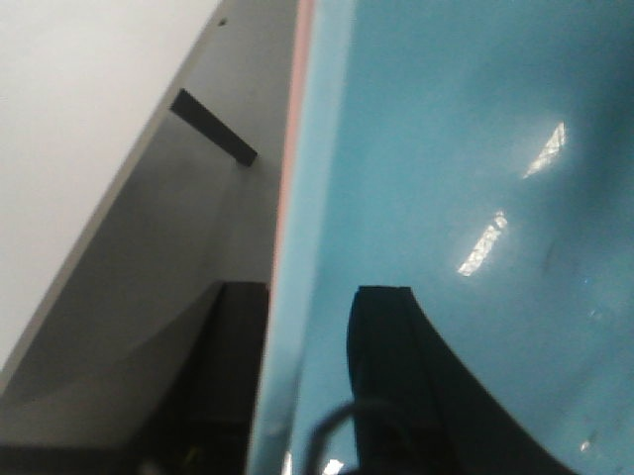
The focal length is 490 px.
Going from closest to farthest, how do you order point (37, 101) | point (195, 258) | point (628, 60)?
1. point (628, 60)
2. point (37, 101)
3. point (195, 258)

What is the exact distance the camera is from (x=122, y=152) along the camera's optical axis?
15.55 inches

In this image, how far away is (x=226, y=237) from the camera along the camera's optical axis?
1.193 m

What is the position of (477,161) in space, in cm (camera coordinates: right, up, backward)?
(6.8, 2.2, -19.6)

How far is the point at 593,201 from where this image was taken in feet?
0.647

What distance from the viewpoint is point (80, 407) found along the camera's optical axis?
2.56 inches

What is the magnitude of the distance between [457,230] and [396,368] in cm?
12.7

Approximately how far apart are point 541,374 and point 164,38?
36.5cm

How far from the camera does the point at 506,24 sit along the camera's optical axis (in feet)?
0.614

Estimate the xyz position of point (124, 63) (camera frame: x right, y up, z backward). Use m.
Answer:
(-0.149, 0.125, -0.402)

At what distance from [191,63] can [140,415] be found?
39.3 cm

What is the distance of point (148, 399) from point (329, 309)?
0.137 metres

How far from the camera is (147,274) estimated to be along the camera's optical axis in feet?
3.954

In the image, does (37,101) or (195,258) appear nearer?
(37,101)

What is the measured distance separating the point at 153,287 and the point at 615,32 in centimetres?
114.8

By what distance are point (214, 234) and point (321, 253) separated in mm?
1026

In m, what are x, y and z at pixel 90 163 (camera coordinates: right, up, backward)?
(-0.171, 0.041, -0.389)

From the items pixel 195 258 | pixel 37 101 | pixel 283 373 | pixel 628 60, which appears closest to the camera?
pixel 283 373

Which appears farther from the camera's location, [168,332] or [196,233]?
[196,233]

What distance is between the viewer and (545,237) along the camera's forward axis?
19.6 cm

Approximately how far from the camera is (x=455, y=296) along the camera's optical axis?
7.98 inches

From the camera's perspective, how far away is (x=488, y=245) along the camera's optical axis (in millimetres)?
197

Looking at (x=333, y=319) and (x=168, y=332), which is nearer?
(x=168, y=332)
